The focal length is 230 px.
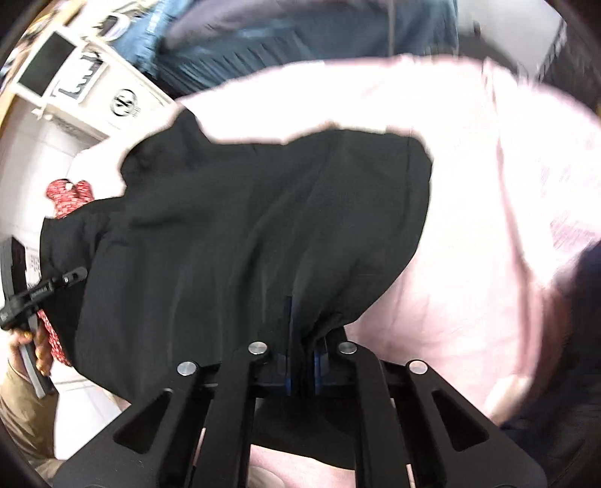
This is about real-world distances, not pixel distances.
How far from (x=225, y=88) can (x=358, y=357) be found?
53.4 cm

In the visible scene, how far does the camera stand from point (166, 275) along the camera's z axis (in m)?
0.199

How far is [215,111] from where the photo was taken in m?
0.383

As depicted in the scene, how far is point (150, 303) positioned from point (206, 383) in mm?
172

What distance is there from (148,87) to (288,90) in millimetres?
1014

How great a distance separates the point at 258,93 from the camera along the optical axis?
0.360 meters

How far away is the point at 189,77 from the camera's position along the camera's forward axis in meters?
1.063

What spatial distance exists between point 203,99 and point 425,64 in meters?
0.465

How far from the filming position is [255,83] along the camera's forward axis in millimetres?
372

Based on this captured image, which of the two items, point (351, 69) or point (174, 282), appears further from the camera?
point (351, 69)

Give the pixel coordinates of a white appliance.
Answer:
(94, 86)

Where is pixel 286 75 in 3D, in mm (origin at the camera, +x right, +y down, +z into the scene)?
(-22, -317, 351)

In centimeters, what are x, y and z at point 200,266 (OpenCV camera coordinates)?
(-8.5, 1.9, 19.0)

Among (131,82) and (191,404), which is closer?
(191,404)

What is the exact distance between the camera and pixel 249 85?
37.6 cm

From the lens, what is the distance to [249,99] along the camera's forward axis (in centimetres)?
36.2

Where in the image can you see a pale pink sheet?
(488,226)

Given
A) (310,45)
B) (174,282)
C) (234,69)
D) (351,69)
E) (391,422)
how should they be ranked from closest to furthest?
(391,422) < (174,282) < (351,69) < (310,45) < (234,69)

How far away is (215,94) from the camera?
407mm
